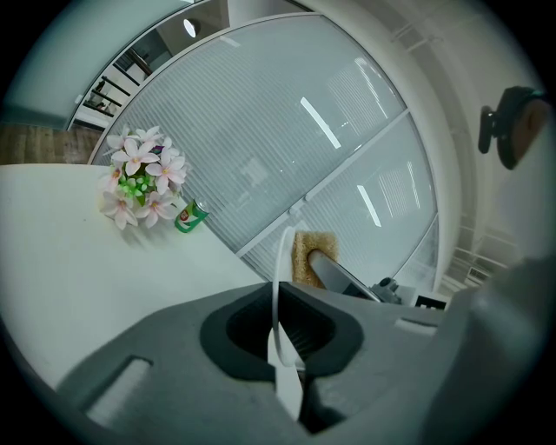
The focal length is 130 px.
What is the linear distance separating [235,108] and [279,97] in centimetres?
21.1

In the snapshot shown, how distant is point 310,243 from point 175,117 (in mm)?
778

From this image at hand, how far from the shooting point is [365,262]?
2.563ft

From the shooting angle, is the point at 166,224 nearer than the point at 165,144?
No

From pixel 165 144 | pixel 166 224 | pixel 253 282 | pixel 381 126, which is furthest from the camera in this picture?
pixel 381 126

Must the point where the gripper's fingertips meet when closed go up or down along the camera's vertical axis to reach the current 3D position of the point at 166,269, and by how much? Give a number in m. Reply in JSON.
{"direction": "down", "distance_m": 0.055}

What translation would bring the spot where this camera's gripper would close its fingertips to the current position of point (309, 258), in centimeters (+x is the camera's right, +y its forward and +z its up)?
(3.5, 5.9, 0.2)

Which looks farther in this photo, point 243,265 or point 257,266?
point 257,266

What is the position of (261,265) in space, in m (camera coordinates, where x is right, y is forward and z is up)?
(-0.087, 0.656, -0.237)

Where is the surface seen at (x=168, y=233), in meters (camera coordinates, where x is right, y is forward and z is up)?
(-0.300, 0.296, -0.037)

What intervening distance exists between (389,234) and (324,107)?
36.10 inches

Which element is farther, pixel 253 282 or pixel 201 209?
pixel 253 282

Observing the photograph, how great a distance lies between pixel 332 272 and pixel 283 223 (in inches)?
19.09

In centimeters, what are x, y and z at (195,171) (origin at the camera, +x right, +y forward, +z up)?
(-36.4, 50.9, 21.5)

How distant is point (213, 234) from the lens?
51.9 cm

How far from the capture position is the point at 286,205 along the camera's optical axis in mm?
614

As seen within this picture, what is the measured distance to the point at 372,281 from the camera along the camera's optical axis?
850 mm

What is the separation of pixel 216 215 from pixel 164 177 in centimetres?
40.9

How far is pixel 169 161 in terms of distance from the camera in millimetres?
177

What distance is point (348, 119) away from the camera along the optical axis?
0.558 metres

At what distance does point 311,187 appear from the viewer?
61.3 centimetres

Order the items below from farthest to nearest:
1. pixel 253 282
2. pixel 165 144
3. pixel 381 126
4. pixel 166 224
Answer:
pixel 381 126
pixel 253 282
pixel 166 224
pixel 165 144

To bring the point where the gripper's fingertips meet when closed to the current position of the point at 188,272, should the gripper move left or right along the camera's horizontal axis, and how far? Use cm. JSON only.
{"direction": "left", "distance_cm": 22.9}

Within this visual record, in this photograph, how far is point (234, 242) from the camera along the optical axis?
2.014 ft

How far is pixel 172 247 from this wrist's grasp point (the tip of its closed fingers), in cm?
32.9

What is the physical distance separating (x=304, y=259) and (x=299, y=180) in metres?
0.491

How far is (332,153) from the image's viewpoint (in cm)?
59.0
